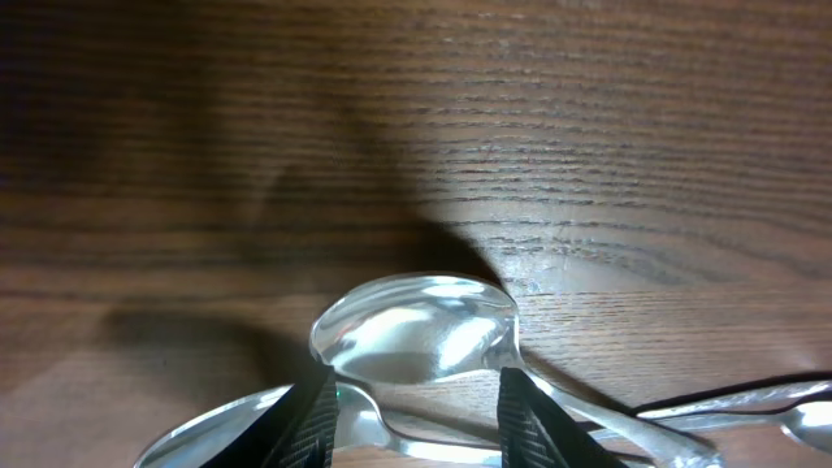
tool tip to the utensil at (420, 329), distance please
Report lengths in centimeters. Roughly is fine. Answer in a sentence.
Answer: I'd put it at 2 cm.
